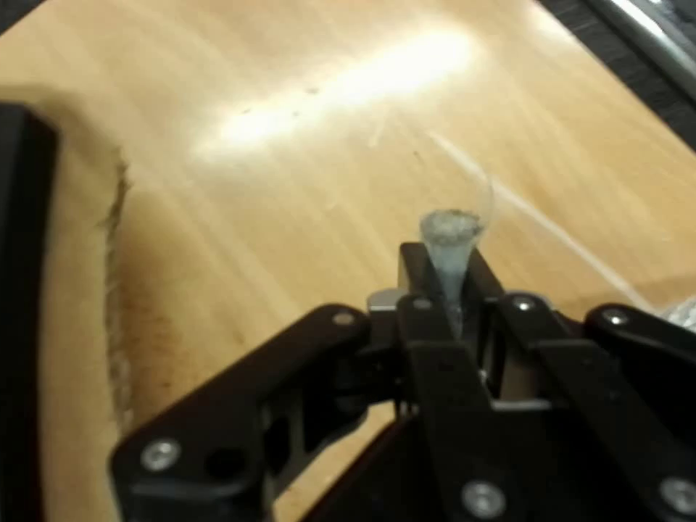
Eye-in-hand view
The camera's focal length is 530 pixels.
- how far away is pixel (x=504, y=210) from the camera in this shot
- Around 21.4 cm.
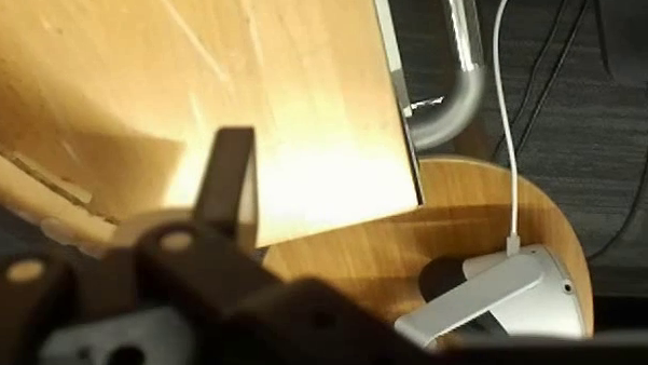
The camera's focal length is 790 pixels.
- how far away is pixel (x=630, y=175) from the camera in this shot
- Around 162.4 cm.
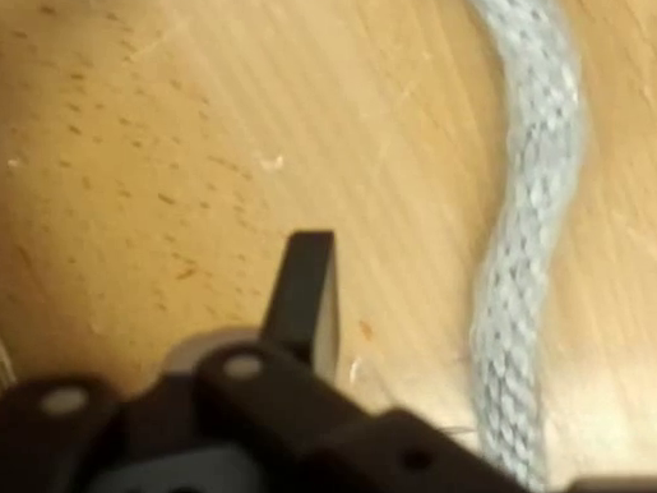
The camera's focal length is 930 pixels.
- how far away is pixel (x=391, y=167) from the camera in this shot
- Around 23.4 cm.
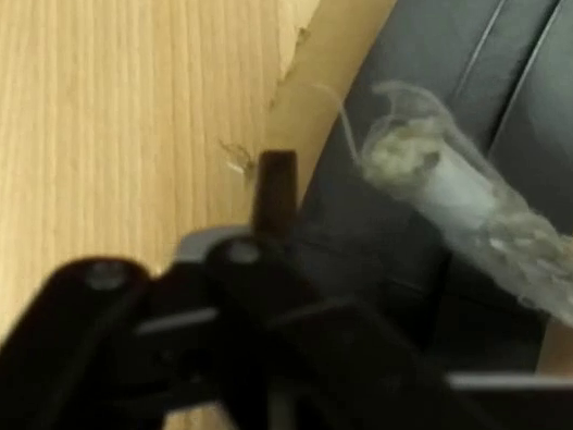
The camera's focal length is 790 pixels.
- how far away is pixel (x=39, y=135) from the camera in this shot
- Around 28.4 cm.
